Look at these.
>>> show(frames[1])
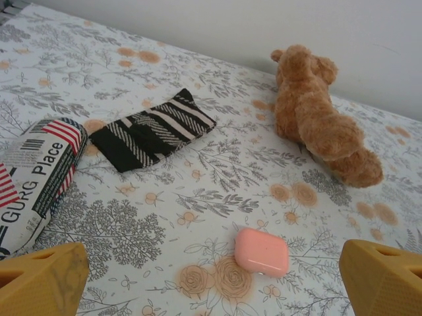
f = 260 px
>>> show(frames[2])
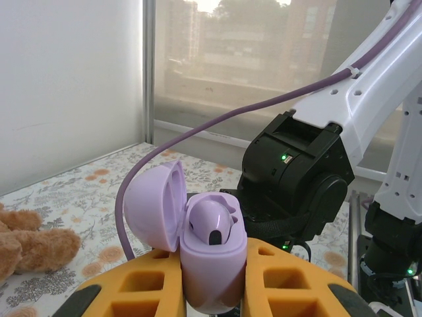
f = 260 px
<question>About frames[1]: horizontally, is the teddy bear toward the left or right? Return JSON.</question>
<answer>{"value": "right"}</answer>
